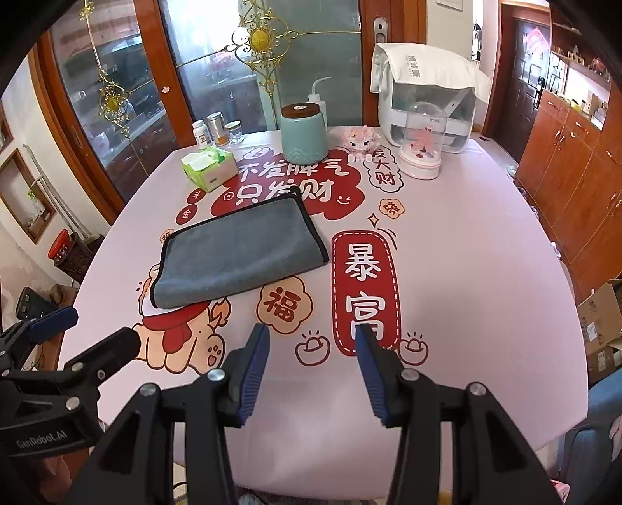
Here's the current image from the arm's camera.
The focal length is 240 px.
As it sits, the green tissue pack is 3 in tall.
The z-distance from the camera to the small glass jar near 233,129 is 25 in.
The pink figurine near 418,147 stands 4 in high.
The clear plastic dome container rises 6 in from the table.
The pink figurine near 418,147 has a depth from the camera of 18 in.
